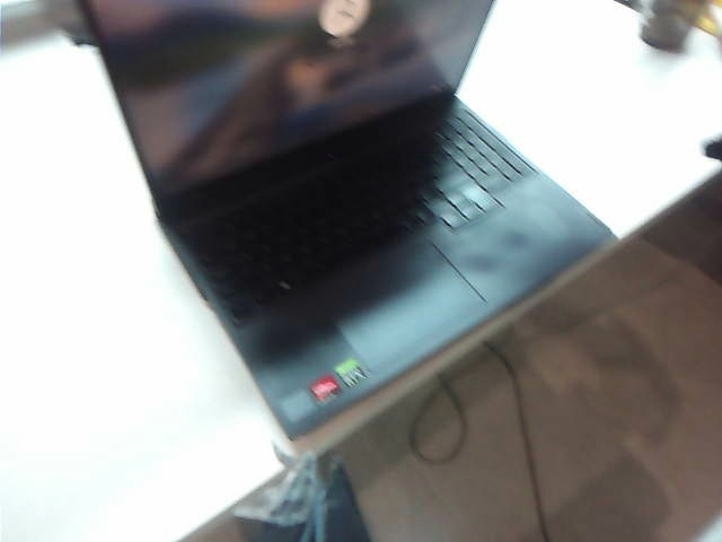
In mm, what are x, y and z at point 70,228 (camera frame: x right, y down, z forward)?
(-271, -40, 466)

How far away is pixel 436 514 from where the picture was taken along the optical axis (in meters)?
1.05

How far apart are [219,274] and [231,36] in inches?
7.16

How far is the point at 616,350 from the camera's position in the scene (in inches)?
51.23

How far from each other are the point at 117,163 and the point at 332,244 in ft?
0.80

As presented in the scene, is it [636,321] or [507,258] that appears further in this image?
[636,321]

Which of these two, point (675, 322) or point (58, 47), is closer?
point (58, 47)

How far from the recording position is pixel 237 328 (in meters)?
0.40

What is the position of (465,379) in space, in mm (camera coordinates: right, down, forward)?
(227, 257, 1226)

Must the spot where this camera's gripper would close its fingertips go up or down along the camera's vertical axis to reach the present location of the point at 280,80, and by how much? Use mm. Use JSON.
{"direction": "up", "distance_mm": 189}

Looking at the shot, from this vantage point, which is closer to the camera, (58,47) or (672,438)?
(58,47)

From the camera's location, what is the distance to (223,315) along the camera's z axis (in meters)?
0.40

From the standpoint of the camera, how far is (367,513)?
104.3 centimetres

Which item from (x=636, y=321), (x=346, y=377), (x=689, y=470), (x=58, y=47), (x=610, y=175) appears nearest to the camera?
(x=346, y=377)

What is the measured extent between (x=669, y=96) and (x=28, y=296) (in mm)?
748

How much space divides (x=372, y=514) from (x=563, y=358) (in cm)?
59.7

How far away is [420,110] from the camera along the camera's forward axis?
56.4cm

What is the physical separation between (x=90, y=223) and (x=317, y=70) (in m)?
0.25

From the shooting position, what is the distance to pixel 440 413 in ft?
3.85

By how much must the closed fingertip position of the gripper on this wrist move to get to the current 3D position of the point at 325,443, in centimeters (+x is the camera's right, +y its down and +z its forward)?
(-2.3, 8.6, 27.7)

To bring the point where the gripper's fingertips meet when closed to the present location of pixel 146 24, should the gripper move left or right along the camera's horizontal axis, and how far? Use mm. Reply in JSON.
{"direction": "left", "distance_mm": 123}

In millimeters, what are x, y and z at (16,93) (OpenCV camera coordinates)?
(-393, -199, 569)

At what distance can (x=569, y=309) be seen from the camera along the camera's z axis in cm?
136.1

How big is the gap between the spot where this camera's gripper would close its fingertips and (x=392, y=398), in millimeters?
306

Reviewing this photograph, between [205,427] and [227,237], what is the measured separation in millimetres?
162

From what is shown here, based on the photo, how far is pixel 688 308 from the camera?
139.5 cm

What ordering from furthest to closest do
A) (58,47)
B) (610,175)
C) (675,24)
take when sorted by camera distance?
1. (675,24)
2. (58,47)
3. (610,175)
